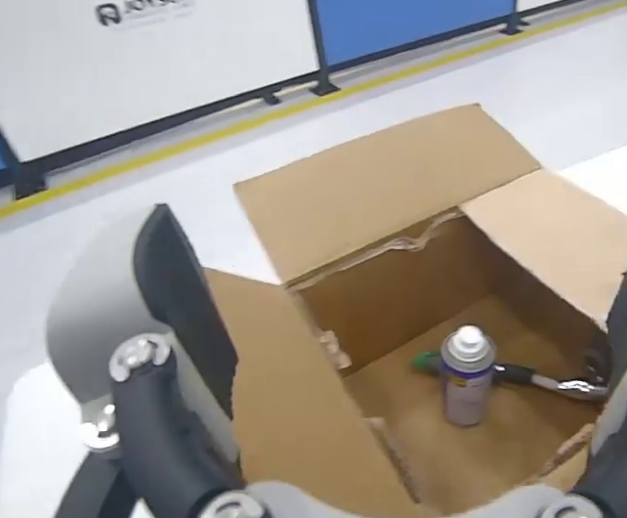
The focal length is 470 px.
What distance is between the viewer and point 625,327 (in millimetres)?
95

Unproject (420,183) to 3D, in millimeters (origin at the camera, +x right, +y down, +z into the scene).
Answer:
(106, -75, 455)

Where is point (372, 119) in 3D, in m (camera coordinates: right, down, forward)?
(0.288, -0.688, 2.258)

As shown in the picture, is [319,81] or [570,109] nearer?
[570,109]

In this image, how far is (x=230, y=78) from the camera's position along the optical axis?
2.369 m

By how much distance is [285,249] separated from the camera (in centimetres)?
42.3

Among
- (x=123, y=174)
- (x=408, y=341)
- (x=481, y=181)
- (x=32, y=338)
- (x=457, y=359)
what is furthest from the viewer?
(x=123, y=174)

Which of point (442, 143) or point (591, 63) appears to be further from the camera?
point (591, 63)

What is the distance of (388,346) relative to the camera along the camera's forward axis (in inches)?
20.38

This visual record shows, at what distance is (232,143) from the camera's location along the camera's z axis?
229.5cm

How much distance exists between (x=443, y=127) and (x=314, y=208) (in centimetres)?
17.9

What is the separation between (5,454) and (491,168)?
22.95 inches

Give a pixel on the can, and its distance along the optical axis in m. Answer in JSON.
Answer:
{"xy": [468, 377], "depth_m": 0.384}

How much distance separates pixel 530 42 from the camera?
2697 millimetres

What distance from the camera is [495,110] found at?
2127mm

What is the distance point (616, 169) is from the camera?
0.673 metres

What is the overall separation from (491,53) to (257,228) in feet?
9.129

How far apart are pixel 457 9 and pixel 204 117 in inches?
64.24
